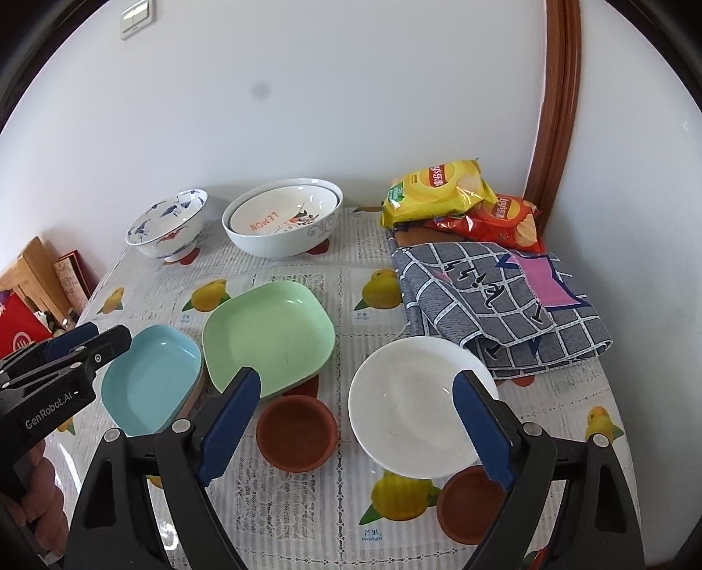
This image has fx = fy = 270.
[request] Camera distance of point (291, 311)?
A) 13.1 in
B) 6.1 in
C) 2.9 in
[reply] A
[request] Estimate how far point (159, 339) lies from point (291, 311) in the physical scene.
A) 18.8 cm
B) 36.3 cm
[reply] A
